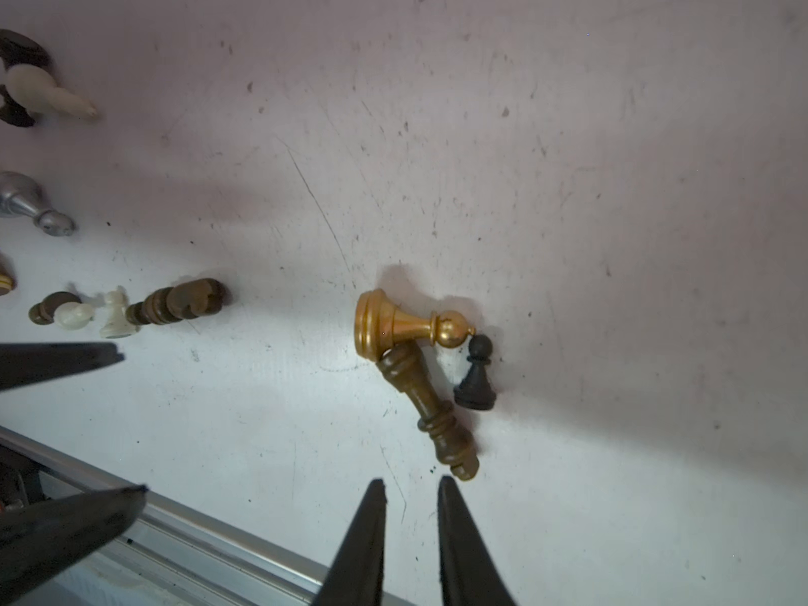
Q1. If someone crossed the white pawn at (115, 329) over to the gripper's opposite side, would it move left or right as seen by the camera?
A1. Right.

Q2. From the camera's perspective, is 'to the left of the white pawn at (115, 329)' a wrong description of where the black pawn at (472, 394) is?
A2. Yes.

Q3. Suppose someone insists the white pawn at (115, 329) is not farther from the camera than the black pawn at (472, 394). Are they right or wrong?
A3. Wrong.

